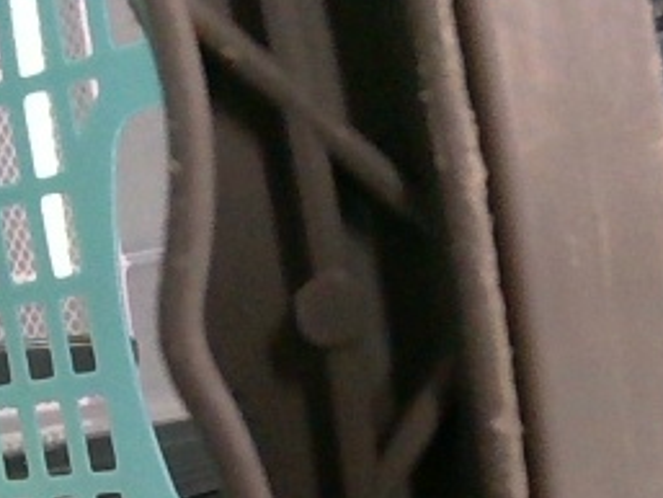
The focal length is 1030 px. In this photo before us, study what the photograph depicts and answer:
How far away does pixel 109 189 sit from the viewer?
0.265 m

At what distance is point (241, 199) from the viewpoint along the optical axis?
0.069 m

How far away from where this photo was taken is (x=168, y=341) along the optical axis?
0.223 ft

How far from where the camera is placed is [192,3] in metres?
0.069

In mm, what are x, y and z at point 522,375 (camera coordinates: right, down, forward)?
(12, 8, 65)

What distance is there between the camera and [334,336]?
0.067 meters

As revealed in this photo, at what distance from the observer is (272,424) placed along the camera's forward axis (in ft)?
0.224

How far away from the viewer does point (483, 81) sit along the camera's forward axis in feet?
0.216

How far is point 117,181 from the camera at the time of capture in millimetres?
270

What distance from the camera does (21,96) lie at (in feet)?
0.893
